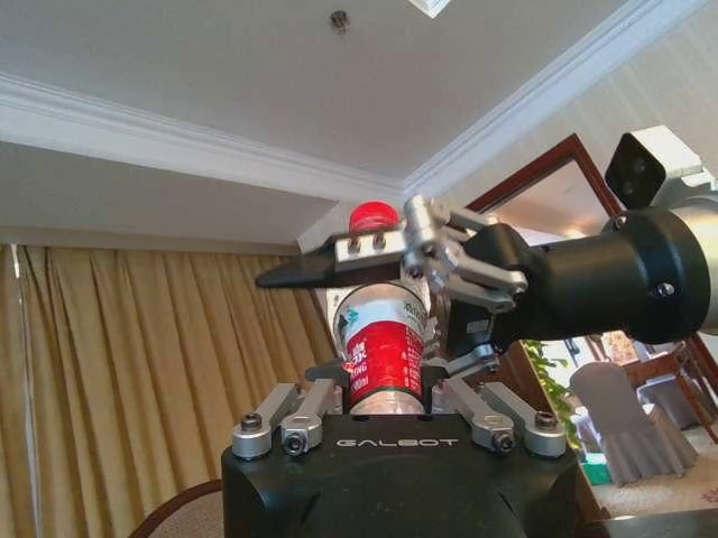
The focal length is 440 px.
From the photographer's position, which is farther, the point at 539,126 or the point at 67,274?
the point at 539,126

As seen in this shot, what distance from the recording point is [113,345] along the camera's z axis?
6.181 feet

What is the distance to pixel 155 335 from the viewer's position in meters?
2.025

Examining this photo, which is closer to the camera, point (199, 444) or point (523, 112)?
point (199, 444)

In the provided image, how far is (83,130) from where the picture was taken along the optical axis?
5.050 feet

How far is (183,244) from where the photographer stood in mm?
2387

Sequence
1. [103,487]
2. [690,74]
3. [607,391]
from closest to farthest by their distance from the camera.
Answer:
[103,487]
[690,74]
[607,391]

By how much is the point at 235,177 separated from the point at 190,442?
1.163 metres

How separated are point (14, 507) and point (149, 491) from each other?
421 millimetres

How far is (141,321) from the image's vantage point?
2.027 m

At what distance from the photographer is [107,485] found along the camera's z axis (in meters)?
1.606

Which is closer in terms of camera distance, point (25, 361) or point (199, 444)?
point (25, 361)

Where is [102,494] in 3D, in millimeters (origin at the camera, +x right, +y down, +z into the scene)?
(-943, 804, 1590)

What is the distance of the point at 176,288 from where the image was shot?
2240mm

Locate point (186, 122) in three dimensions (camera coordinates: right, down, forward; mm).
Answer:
(-732, -638, 1839)

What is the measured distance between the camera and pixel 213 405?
2026mm

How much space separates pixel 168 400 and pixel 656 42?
2622 millimetres

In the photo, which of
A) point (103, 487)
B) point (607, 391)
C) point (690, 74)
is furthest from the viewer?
point (607, 391)

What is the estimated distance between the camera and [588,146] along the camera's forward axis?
2113mm

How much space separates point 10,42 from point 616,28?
2.347m

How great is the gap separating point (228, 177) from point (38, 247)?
873 mm

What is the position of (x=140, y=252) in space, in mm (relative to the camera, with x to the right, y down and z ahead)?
(-1117, -111, 2220)

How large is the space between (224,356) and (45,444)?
0.815 meters
